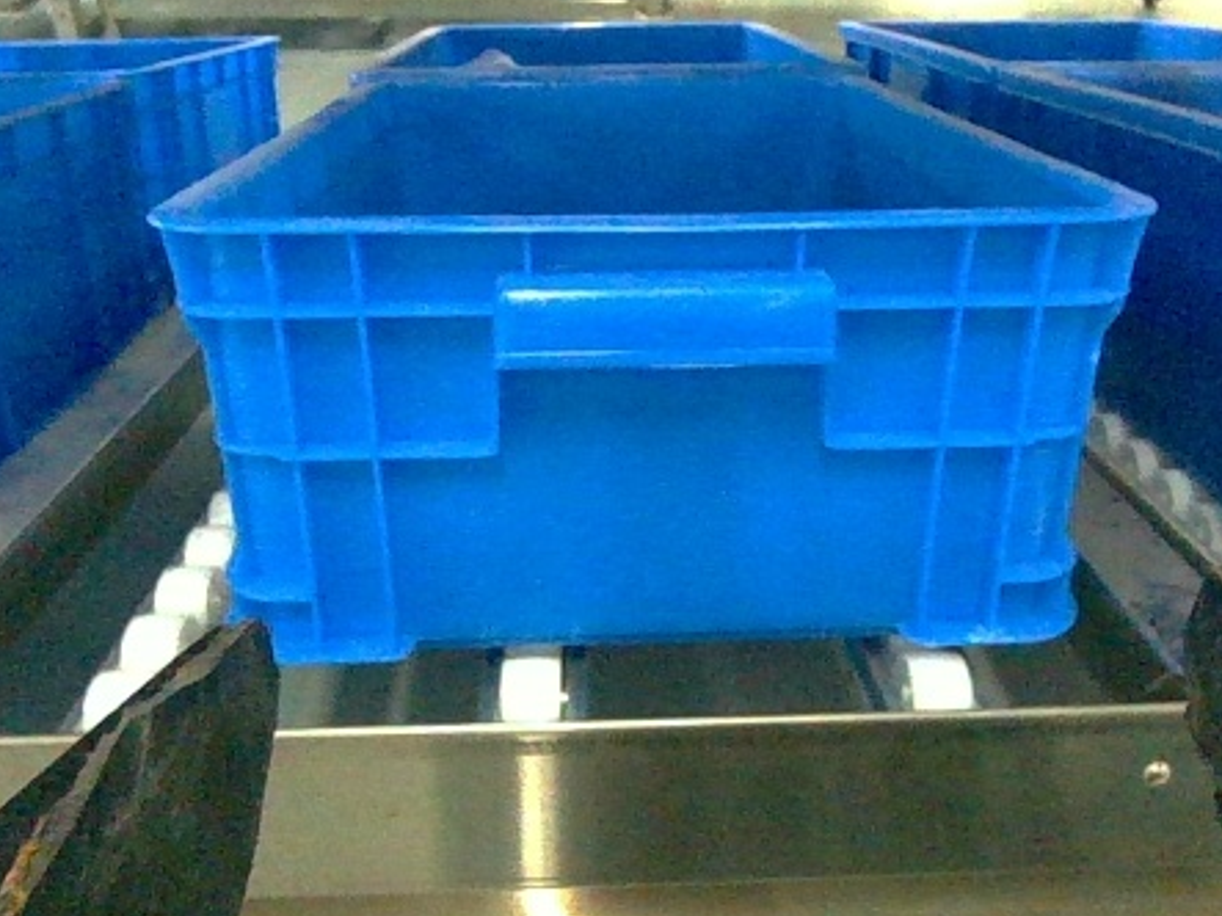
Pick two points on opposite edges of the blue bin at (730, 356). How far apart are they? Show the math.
Physical size ≈ 28.5 cm
Edge pixels: (209, 372), (1100, 346)
Size in pixels = √((1100 - 209)² + (372 - 346)²) = 891 px
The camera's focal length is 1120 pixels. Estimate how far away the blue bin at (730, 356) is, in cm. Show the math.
Distance = focal length · physical size / size in pixels = 1120 · 28.5 / 891 = 35.8 cm
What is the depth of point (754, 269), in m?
0.334
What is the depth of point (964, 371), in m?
0.357
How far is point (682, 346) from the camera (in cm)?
33.1
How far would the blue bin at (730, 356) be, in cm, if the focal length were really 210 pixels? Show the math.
Distance = focal length · physical size / size in pixels = 210 · 28.5 / 891 = 6.7 cm
